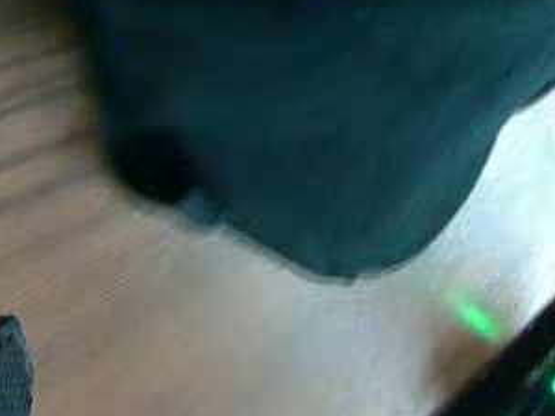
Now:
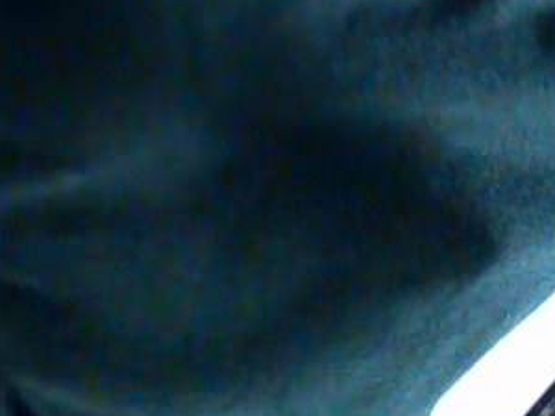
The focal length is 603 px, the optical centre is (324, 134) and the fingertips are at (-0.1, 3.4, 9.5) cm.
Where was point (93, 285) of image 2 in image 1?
[186, 26]
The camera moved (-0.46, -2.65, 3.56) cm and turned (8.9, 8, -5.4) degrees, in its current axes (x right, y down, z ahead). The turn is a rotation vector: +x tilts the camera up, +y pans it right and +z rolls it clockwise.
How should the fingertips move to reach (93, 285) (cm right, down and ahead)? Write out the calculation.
Match in image 1: (186, 26)
Lens distortion: small
Corrected for the turn = (186, 26) rotated by (-8.9, -8, 5.4) degrees = (104, 102)
Shift in y = 102 - 285 = -183 px
Pixels from centre = 102 - 134 = -32 px
Depth = (focal length × move down - pixels from centre × move ahead) / shift = (603 × (-2.65) - (-32) × 3.56) / (-183) = (-1597.95 - (-113.92)) / (-183) = -1484.03 / (-183) = 8.1 cm
Right of the camera = (x - centre x) × depth / focal length = (93 - 324) × 8.1 / 603 = -3.1 cm
Down from the camera = (y - centre y) × depth / focal length = (285 - 134) × 8.1 / 603 = 2.0 cm
From the fingertips = (right, down, depth) - fingertips = (-3.1, 2.0, 8.1) - (-0.1, 3.4, 9.5) = (-3.0, -1.4, -1.4) cm
Between the fingers? maybe
